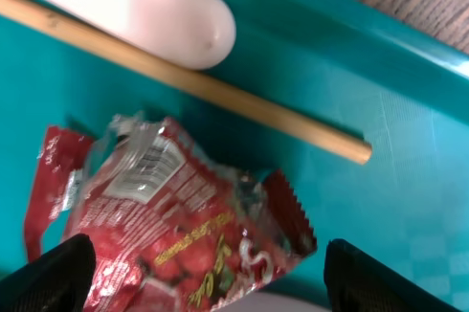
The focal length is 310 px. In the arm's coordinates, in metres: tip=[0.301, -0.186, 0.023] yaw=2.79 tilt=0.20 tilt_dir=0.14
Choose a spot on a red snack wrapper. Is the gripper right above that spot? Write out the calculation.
Red snack wrapper: pixel (200, 232)
Where the gripper would land: (207, 250)
Gap right in the picture ≈ -0.002 m
Gap up in the picture ≈ 0.011 m
Picture right, in the arm's axes = (cos(yaw), sin(yaw)) = (cos(2.79), sin(2.79)) = (-0.939, 0.344)
Picture up, in the arm's axes = (-sin(yaw), cos(yaw)) = (-0.344, -0.939)
Move = gap right × picture right + gap up × picture up = -0.002 × (-0.939, 0.344) + 0.011 × (-0.344, -0.939) = (-0.002, -0.011) m
Target = tip + move = (0.301, -0.186) + (-0.002, -0.011) = (0.299, -0.197) m
Length of the move = √((-0.002)² + (-0.011)²) = 0.011 m
Lined up (within 0.02 m)? 0.011 < 0.02, so yes
